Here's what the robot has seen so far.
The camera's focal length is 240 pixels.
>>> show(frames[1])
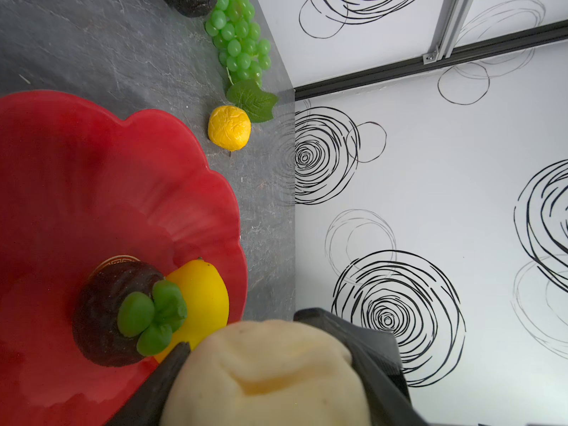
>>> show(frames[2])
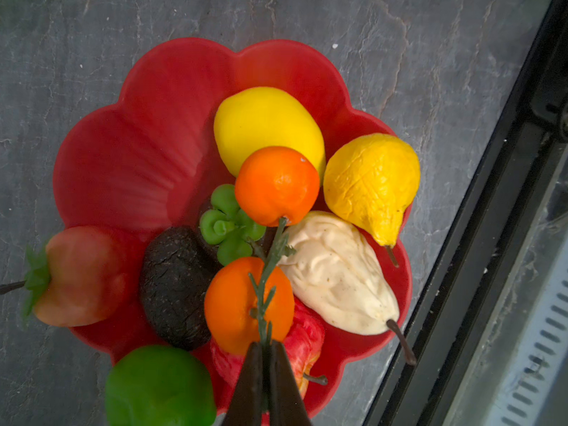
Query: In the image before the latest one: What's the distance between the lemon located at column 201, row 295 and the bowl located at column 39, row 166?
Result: 5.1 inches.
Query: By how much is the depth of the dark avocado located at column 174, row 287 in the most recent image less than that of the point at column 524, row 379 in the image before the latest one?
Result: 16.3 inches.
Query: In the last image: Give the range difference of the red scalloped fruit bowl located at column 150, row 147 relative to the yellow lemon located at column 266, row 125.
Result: 1.2 inches.
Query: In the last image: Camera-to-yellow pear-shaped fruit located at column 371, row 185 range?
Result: 5.4 inches.
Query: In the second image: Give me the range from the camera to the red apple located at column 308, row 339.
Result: 5.4 inches.
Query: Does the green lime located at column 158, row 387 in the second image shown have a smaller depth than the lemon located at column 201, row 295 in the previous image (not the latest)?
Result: Yes.
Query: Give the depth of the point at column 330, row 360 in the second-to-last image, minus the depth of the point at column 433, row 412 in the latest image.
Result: -5.5 inches.
